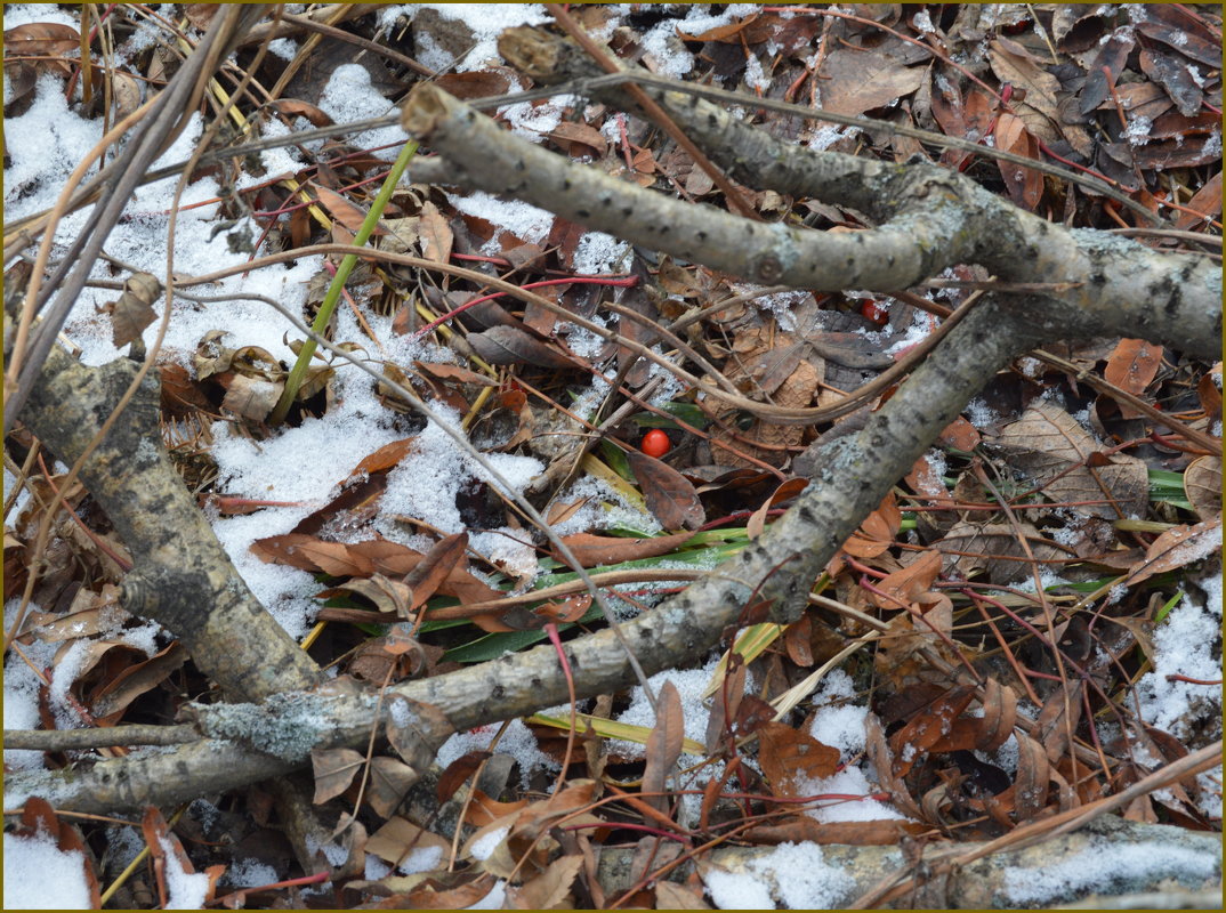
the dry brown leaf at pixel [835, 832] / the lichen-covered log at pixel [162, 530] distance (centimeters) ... 22
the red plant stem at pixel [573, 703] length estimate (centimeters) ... 5
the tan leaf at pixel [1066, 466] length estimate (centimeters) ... 6
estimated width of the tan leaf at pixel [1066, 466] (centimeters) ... 3
